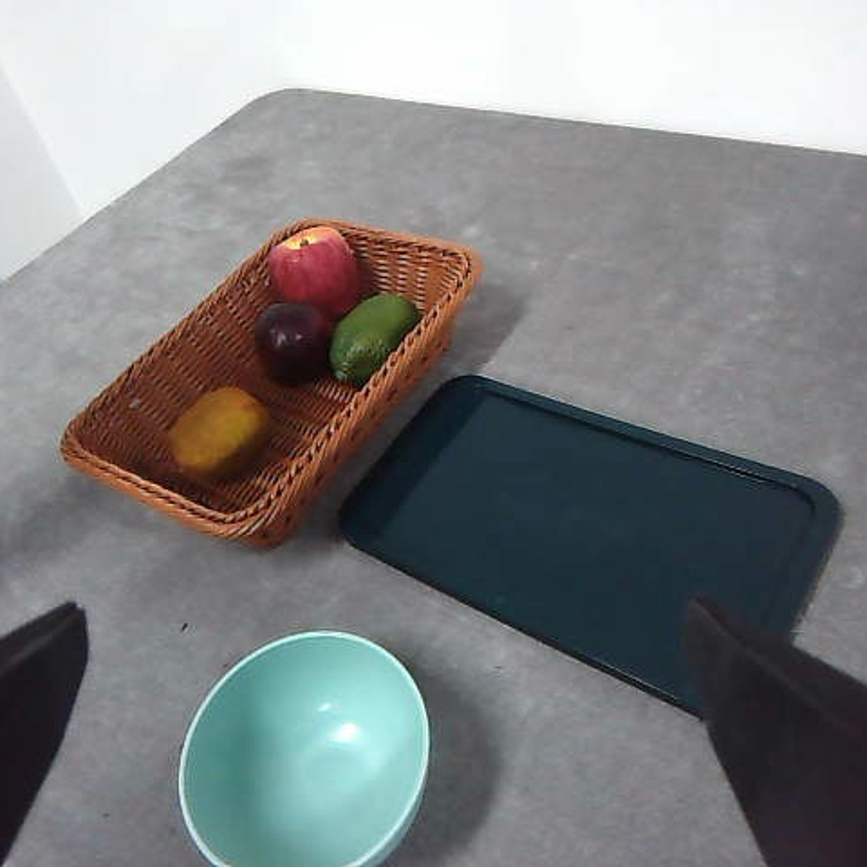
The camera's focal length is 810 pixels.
Query: Straight-line distance, gripper fingertips to the dark teal tray located at (x=573, y=522), in m? Roughly is fine.
Result: Approx. 0.39 m
